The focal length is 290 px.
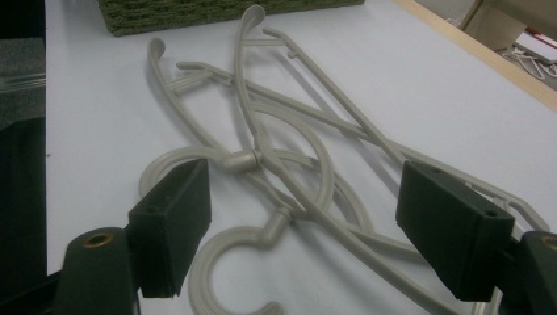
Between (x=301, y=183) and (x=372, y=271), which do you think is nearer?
(x=372, y=271)

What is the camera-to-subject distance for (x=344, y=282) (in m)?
0.186

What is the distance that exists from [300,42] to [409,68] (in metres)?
0.141

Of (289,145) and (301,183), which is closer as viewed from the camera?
(301,183)

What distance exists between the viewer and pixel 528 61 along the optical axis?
1806 mm

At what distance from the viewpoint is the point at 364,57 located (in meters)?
0.362

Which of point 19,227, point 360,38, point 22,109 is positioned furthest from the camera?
point 22,109

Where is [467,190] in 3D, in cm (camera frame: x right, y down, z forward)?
(5.2, 0.9, 7.8)

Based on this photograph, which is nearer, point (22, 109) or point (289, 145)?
point (289, 145)

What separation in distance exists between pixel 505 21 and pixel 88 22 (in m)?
1.897

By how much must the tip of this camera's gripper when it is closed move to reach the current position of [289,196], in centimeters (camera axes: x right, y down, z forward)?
(0.0, 2.4, 11.1)

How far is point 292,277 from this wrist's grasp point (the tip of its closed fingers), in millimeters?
102

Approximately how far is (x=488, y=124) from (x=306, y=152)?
210 millimetres

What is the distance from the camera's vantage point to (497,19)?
146.3 centimetres

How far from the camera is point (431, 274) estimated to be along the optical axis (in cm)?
19.4

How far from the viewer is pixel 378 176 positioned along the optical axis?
0.803 ft

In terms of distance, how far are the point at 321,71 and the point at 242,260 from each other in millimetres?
224

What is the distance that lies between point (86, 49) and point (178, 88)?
0.125 meters

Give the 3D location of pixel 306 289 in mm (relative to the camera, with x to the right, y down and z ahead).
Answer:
(18, 84, 181)

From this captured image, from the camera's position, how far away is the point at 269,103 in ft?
0.950

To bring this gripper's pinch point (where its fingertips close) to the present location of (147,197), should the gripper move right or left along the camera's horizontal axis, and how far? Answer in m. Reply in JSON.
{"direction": "left", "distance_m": 0.043}

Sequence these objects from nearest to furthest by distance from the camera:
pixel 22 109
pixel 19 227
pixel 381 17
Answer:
pixel 19 227, pixel 381 17, pixel 22 109

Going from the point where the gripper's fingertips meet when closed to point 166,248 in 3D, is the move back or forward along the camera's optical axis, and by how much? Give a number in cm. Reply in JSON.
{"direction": "back", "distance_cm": 4.4}

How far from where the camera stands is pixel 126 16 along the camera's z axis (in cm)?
32.0

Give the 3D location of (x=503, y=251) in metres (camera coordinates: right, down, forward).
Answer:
(0.054, 0.023, 0.068)

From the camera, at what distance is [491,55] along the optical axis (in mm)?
439

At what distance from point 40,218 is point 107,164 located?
5.8 cm
